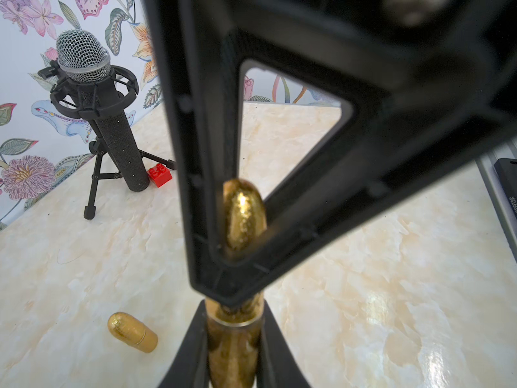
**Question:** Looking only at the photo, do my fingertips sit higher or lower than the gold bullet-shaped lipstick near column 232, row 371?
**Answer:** higher

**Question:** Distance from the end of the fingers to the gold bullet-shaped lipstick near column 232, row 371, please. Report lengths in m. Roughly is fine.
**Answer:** 0.02 m

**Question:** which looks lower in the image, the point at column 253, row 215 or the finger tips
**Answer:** the finger tips

